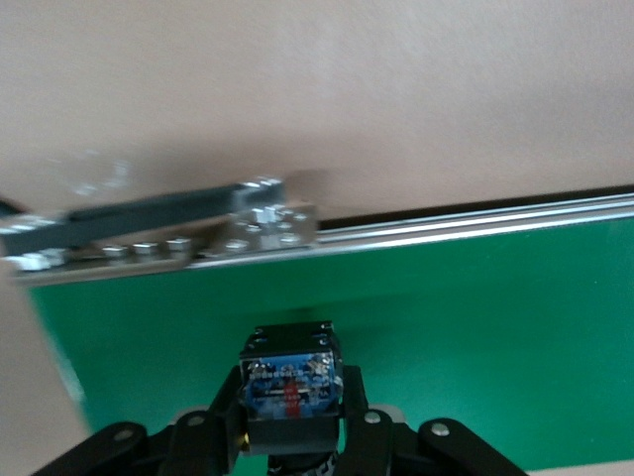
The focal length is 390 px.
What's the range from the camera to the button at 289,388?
132 mm.
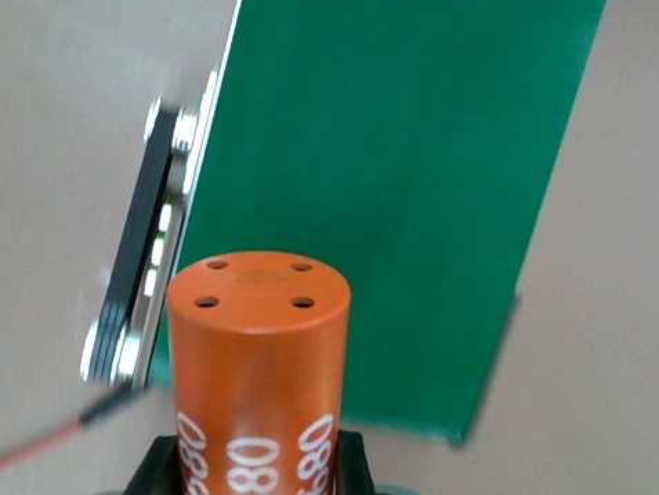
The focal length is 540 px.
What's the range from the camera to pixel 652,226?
336 mm.
